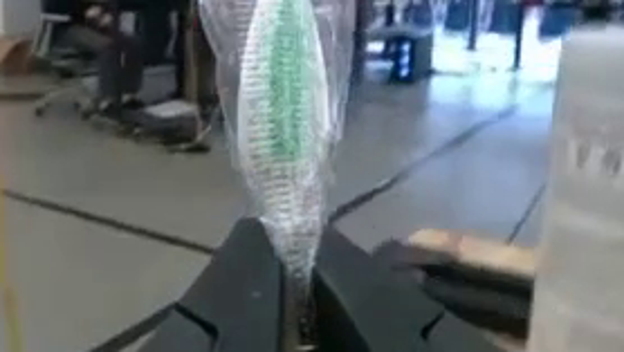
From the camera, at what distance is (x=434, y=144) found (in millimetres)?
4403

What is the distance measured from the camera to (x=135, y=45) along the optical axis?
4398 millimetres

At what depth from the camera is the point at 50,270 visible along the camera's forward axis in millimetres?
2603

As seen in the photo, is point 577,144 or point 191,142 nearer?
point 577,144

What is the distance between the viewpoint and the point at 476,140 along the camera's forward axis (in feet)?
15.16

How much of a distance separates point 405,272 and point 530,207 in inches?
120.50

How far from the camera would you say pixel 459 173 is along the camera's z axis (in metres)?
3.92

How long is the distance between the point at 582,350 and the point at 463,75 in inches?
209.39

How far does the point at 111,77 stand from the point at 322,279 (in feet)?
14.94

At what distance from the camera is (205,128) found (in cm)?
419.6

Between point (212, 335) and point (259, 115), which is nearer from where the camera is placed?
point (212, 335)

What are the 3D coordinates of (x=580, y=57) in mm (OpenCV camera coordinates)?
(128, -58, 368)

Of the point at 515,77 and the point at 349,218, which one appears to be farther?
the point at 515,77

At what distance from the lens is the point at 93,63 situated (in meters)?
4.64

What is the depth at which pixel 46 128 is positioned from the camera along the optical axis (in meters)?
4.62

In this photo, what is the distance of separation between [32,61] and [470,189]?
3.26 meters

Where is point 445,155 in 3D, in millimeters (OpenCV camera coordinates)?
(728, -120, 4199)
